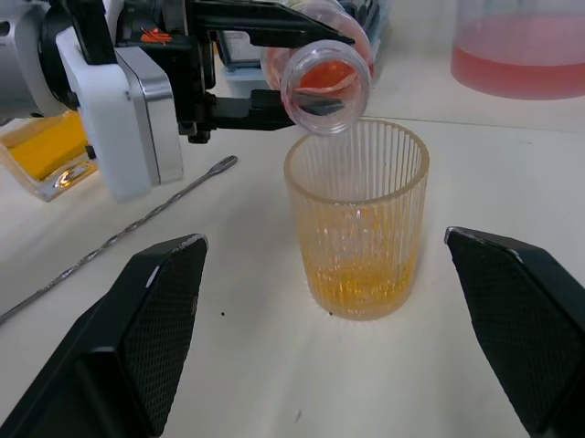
[request] How do the spot at (383,302) and the spot at (101,207) compare, which is closer to the camera?
[A] the spot at (383,302)
[B] the spot at (101,207)
[reply] [A]
[request] Work out which of the long spoon at (118,237) and the spot at (465,29) is closer to the camera.
[A] the long spoon at (118,237)
[B] the spot at (465,29)
[reply] [A]
[request] how far between the spot at (465,29) and the long spoon at (118,237)
[A] 600 millimetres
[B] 384 millimetres
[reply] [B]
[request] Which is closest to the camera between the spot at (521,144) and the spot at (345,396)?
[A] the spot at (521,144)
[B] the spot at (345,396)
[reply] [B]
[request] how far away is the spot at (270,381) from the camera in this shot
[A] 115 millimetres
[B] 193 millimetres
[reply] [B]
[request] What distance is there between the spot at (59,224) and the spot at (345,396)?
[A] 423 millimetres
[B] 281 millimetres
[reply] [B]
